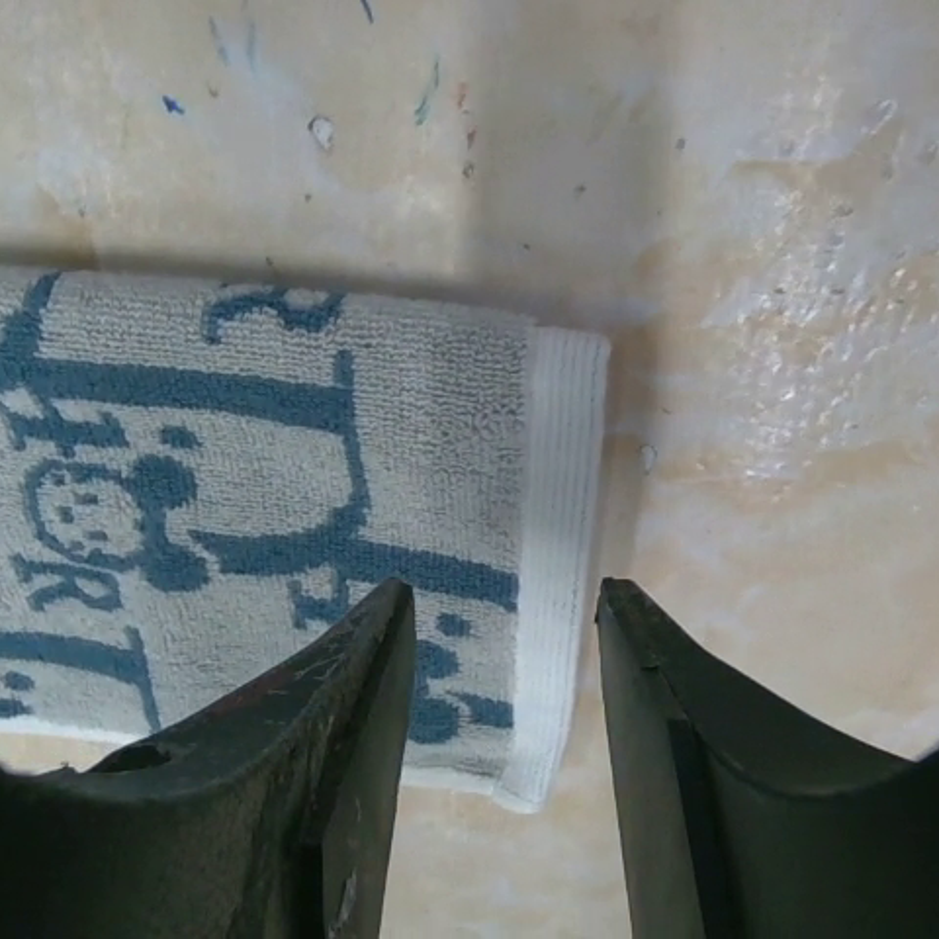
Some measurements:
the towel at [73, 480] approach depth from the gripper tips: 3.0 centimetres
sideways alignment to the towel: left by 9.0 centimetres
